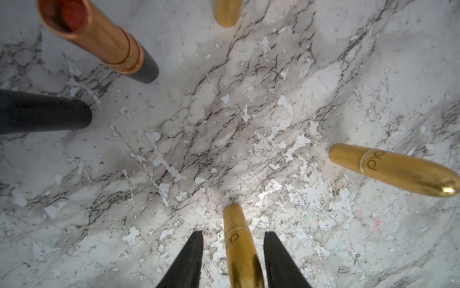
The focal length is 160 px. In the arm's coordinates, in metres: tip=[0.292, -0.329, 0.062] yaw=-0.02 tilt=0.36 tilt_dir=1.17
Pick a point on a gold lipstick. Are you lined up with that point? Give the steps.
Gold lipstick: pixel (240, 249)
Where the gripper would land: (227, 217)
Offset right in the image ≈ 0.004 m
Offset up in the image ≈ -0.005 m
Image right, in the arm's axes = (cos(yaw), sin(yaw)) = (cos(-0.02), sin(-0.02)) = (1.000, -0.020)
Image up, in the arm's axes = (-sin(yaw), cos(yaw)) = (0.020, 1.000)
Move = offset right · image right + offset up · image up = 0.004 · (1.000, -0.020) + (-0.005) · (0.020, 1.000) = (0.004, -0.005) m
Target = tip + move = (0.292, -0.329) + (0.004, -0.005) = (0.296, -0.334) m
Distance to move = √(0.004² + (-0.005)²) = 0.006 m
Lined up (within 0.02 m)? 0.006 < 0.02, so yes
